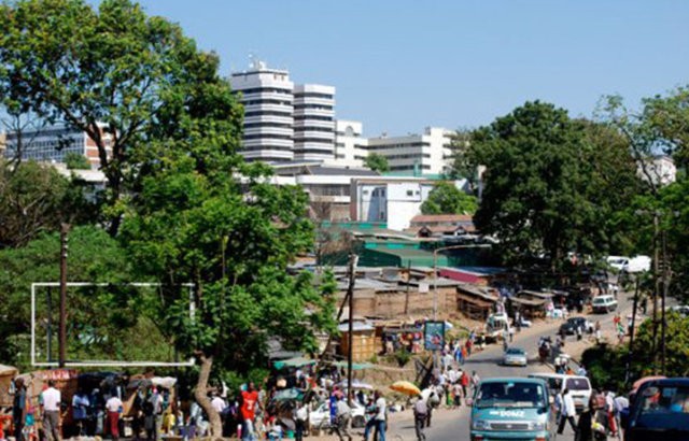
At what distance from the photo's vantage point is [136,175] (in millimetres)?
49500

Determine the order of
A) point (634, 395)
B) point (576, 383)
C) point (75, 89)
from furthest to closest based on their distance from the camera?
point (75, 89)
point (576, 383)
point (634, 395)

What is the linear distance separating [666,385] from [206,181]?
2031cm

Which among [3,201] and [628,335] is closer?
[3,201]

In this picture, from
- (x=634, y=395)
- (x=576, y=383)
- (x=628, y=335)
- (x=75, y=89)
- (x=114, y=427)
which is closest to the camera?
(x=634, y=395)

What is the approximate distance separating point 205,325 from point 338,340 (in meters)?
31.8

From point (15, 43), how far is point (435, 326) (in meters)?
23.0

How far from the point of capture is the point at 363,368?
174ft

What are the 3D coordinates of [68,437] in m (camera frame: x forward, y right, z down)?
(30.56, -7.39, 5.80)

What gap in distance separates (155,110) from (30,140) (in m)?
5.55

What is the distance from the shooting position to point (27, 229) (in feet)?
166

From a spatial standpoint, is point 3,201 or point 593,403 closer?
point 593,403

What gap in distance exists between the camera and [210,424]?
3003cm

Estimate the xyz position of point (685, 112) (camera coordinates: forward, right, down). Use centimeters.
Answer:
(7200, 2148, -682)

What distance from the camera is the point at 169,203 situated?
31562 millimetres

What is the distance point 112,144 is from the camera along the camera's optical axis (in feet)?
175

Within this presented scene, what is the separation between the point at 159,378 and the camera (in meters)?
35.6

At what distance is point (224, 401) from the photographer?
3181cm

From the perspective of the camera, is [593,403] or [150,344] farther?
[150,344]

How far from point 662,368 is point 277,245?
66.3ft

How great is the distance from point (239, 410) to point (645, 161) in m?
49.8

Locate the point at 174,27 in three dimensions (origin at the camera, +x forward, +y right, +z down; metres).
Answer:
(52.62, -7.81, -8.90)

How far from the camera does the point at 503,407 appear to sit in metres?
23.9
